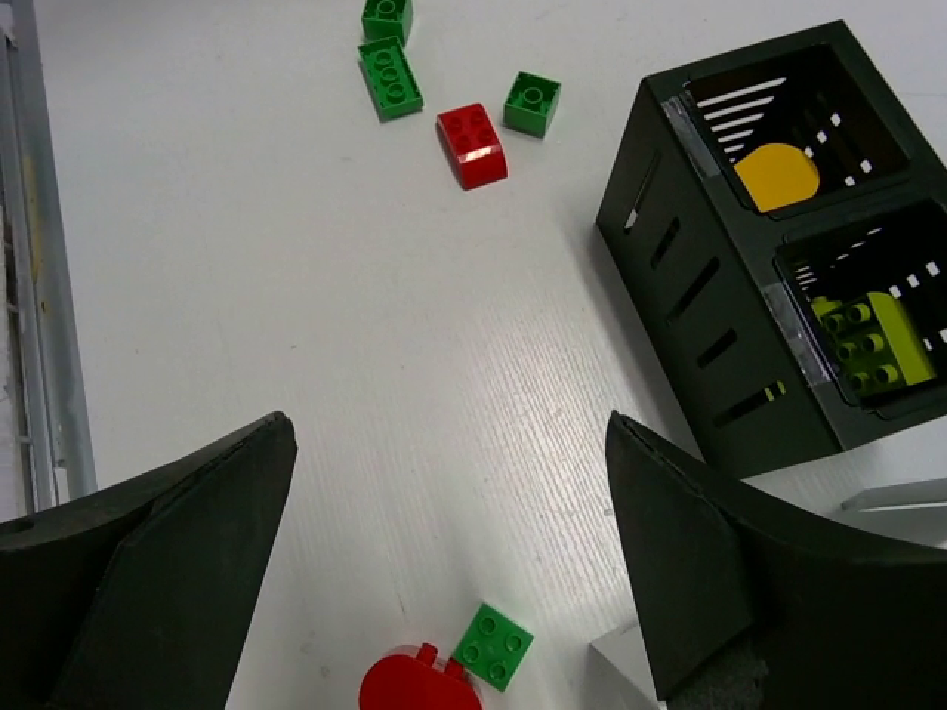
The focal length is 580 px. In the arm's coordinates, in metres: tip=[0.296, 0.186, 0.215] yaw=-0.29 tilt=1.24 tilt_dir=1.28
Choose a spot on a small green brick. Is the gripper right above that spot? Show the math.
Small green brick: at (494, 644)
Spot straight below the gripper: (459, 509)
Gap right in the picture ≈ 0.020 m
Gap up in the picture ≈ -0.070 m
Picture right, in the arm's axes = (cos(yaw), sin(yaw)) = (cos(-0.29), sin(-0.29)) = (0.958, -0.286)
Picture up, in the arm's axes = (-sin(yaw), cos(yaw)) = (0.286, 0.958)
Move = gap right × picture right + gap up × picture up = 0.020 × (0.958, -0.286) + (-0.070) × (0.286, 0.958) = (-0.001, -0.073) m
Target = tip + move = (0.296, 0.186) + (-0.001, -0.073) = (0.295, 0.113) m
Distance to move = √((-0.001)² + (-0.073)²) = 0.073 m
Lined up (within 0.02 m)? 0.073 ≥ 0.02, so no
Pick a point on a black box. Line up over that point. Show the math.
Black box: at (725, 269)
Spot straight below the gripper: (459, 509)
Gap right in the picture ≈ 0.117 m
Gap up in the picture ≈ 0.092 m
Picture right, in the arm's axes = (cos(yaw), sin(yaw)) = (cos(-0.29), sin(-0.29)) = (0.958, -0.286)
Picture up, in the arm's axes = (-sin(yaw), cos(yaw)) = (0.286, 0.958)
Move = gap right × picture right + gap up × picture up = 0.117 × (0.958, -0.286) + 0.092 × (0.286, 0.958) = (0.138, 0.055) m
Target = tip + move = (0.296, 0.186) + (0.138, 0.055) = (0.434, 0.241) m
Distance to move = √(0.138² + 0.055²) = 0.149 m
Lined up before moving (within 0.02 m)? 0.149 ≥ 0.02, so no
